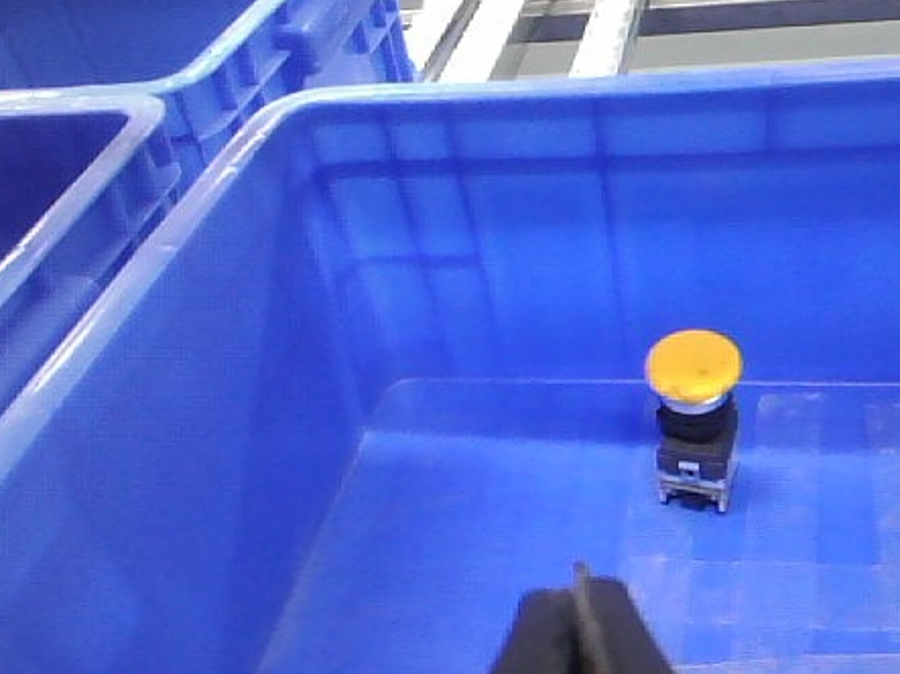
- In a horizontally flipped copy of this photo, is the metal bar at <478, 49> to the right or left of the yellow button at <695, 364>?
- right
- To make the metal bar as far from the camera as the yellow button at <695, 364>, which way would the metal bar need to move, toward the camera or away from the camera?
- toward the camera
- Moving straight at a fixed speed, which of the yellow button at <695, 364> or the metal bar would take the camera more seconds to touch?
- the metal bar
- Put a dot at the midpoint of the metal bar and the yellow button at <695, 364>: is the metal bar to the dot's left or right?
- left
